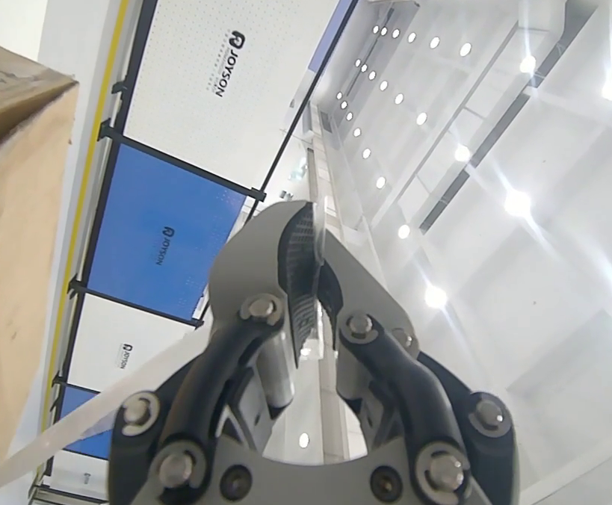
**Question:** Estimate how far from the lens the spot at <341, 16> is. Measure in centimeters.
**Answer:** 199.8 centimeters

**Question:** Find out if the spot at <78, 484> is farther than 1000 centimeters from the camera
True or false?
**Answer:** false

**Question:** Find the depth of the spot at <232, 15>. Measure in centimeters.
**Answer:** 196.0 centimeters

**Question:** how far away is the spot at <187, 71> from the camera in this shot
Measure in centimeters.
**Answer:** 212.6 centimeters

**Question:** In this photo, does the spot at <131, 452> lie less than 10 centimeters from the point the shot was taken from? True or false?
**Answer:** true

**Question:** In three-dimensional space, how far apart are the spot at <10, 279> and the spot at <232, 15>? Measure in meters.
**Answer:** 2.237 meters

